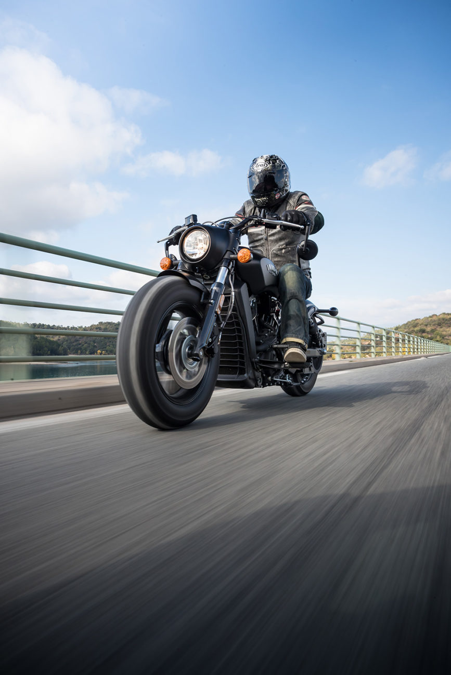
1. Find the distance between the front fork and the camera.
3.07 m
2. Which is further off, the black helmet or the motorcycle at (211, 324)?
the black helmet
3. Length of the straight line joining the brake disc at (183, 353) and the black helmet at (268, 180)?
1.32 m
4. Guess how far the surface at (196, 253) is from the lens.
3.11 m
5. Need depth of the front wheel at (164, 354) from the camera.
2.94 m
